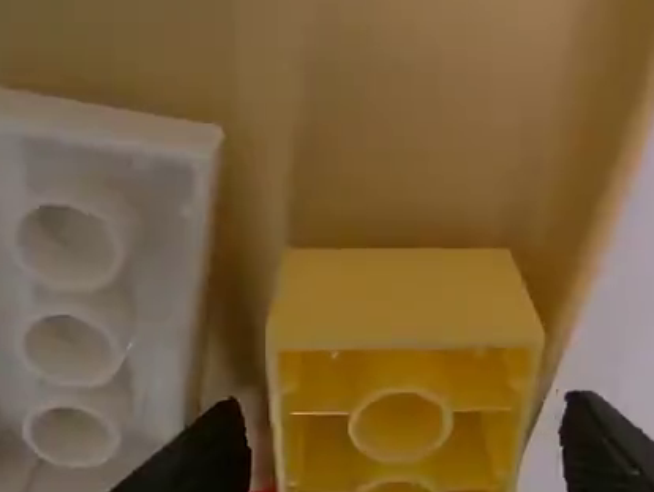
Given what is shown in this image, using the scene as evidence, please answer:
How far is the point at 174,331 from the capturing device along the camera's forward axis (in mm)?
87

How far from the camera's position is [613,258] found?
0.095 meters

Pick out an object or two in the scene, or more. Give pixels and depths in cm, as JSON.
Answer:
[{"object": "white block", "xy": [71, 295], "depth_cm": 8.5}, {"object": "yellow block", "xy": [406, 298], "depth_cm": 7.6}]

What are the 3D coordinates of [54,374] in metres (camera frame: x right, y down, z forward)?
(-0.037, 0.017, 0.090)

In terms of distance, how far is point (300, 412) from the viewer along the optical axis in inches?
2.91

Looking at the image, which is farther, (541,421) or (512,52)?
(541,421)

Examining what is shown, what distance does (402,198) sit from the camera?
0.286 feet

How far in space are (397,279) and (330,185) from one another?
0.056ft

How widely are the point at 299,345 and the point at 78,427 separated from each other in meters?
0.047

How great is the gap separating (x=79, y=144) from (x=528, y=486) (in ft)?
0.344

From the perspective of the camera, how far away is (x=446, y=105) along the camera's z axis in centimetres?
8.0

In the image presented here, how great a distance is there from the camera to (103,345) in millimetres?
90

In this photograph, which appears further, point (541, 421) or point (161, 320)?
point (541, 421)

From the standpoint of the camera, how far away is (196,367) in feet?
0.301

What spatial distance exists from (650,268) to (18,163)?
92 mm

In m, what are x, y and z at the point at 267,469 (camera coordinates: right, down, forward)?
(-0.010, 0.038, 0.109)

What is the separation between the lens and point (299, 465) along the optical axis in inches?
3.17
